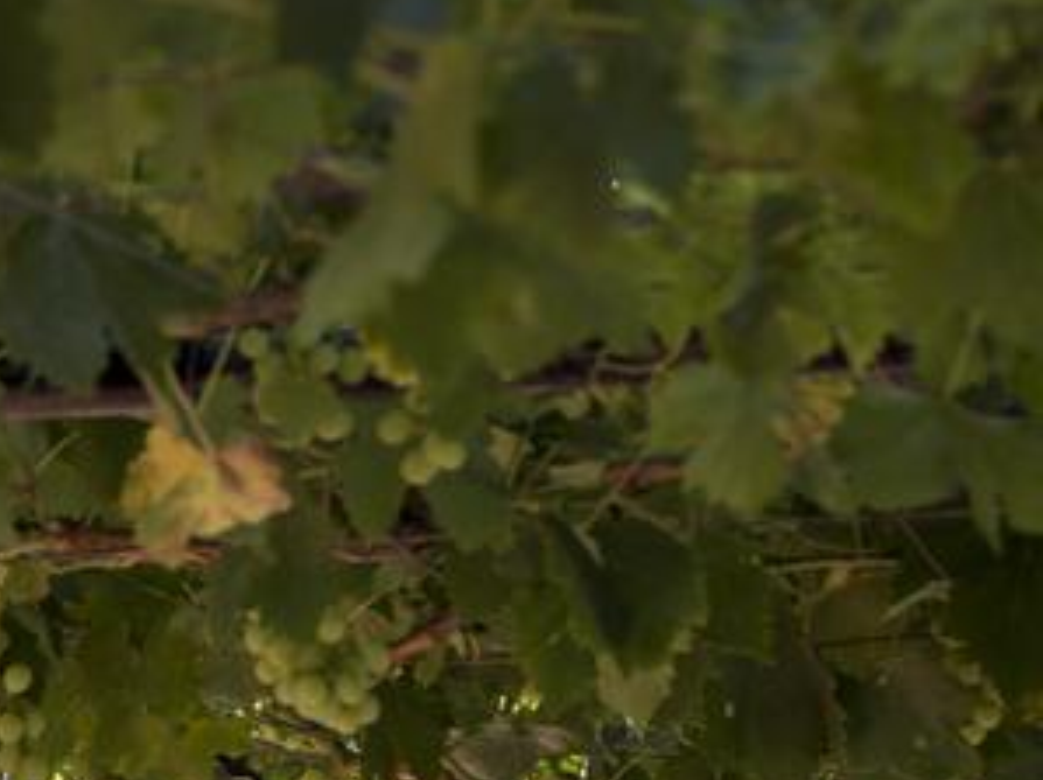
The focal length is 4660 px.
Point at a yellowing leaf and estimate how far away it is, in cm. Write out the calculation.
Position in the image: (197, 487)
Endpoints: (124, 494), (285, 484)
Size in the image = sqrt((285 - 124)^2 + (494 - 484)^2) = 161 px
Actual size ≈ 7.1 cm
Distance from the camera = focal length * actual size / size in the image = 4660 * 7.1 / 161 = 205.5 cm
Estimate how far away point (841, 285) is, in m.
1.830
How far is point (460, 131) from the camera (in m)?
1.609
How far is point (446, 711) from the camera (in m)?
2.404
